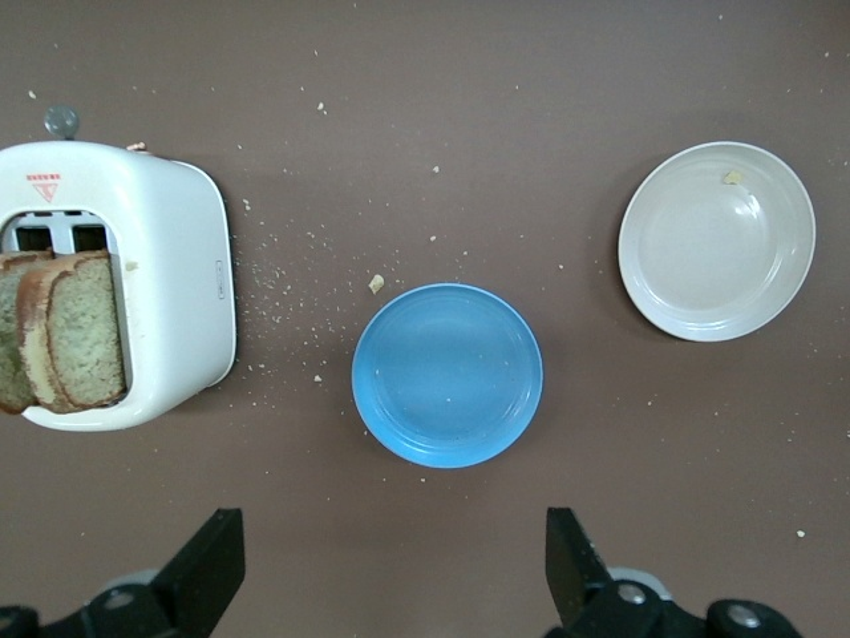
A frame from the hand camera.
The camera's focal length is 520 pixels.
Which half of the frame is the worse place to drop a tool that must not touch the white toaster, right or left?
left
Gust hitting the white toaster on its centre-facing side: would it move right or left in the photo?
left
